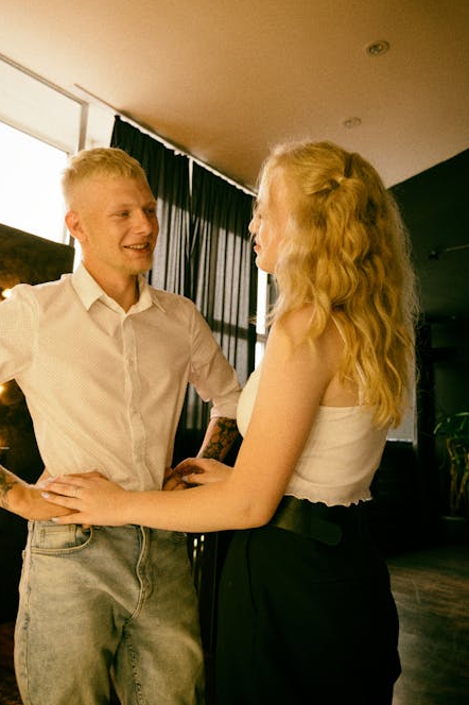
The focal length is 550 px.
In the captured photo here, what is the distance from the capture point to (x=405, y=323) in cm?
113

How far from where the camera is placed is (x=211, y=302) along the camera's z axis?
481 cm

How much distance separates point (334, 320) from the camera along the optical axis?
98 cm

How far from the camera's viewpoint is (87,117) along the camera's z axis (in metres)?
4.13

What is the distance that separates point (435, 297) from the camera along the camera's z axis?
27.0 ft

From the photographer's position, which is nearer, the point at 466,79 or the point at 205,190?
the point at 466,79

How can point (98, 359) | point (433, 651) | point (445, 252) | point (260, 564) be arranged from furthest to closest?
point (445, 252)
point (433, 651)
point (98, 359)
point (260, 564)

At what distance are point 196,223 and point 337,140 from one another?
1.41 m

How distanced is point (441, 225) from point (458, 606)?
4370 mm

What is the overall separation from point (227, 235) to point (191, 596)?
13.4 ft

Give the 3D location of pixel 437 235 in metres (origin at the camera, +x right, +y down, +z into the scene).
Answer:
(2.57, -1.49, 6.98)

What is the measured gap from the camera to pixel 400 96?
4.16 m

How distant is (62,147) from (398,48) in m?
2.74

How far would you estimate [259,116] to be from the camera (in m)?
4.23

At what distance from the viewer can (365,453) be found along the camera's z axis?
104 centimetres

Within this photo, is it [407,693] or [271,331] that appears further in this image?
[407,693]

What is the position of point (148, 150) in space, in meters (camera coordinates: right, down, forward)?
(-0.67, -1.58, 4.26)

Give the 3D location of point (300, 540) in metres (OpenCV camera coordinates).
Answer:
(0.12, 0.33, 0.98)

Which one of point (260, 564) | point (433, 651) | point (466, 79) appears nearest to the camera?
point (260, 564)

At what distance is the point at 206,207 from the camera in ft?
16.0

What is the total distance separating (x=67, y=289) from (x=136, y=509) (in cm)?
55

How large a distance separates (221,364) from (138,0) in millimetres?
2455

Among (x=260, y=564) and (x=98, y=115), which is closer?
(x=260, y=564)
